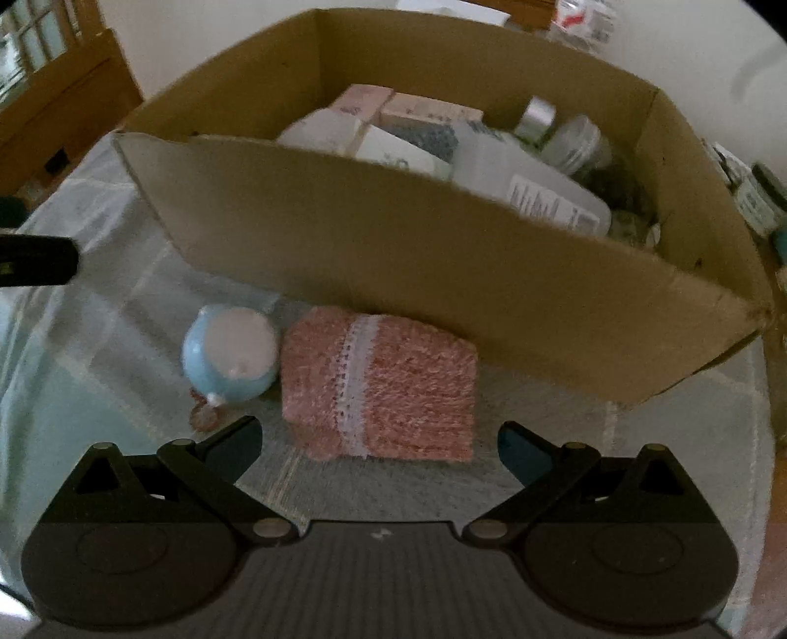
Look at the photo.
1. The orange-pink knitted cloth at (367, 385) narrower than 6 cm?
nope
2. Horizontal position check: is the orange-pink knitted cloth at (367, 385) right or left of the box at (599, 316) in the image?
left
